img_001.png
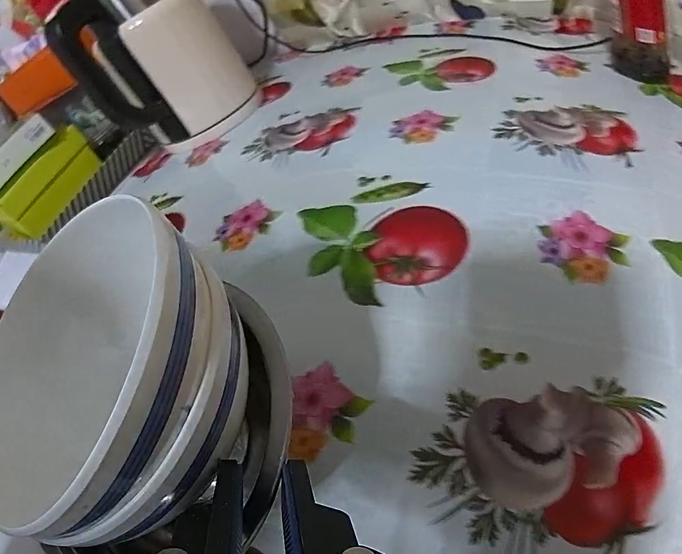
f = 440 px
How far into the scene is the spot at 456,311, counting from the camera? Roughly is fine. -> 9 inches.
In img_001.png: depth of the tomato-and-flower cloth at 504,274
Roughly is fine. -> 9 inches.
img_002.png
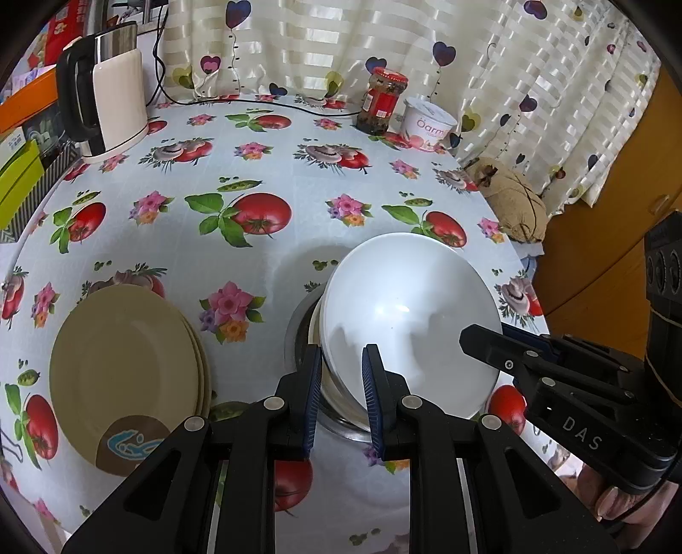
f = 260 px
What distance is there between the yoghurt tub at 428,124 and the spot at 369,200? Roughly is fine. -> 10 inches.
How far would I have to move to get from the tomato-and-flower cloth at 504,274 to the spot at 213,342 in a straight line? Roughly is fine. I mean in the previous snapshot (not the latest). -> 7 inches.
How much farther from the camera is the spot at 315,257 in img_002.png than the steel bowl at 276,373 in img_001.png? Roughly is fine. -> 5 inches.
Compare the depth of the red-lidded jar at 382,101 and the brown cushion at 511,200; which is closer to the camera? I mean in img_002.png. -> The red-lidded jar.
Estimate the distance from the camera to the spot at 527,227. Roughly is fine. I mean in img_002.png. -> 22 inches.
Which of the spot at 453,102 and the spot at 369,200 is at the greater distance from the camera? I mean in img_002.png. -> The spot at 453,102.
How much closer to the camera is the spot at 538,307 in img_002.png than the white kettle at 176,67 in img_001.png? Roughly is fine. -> 5 inches.
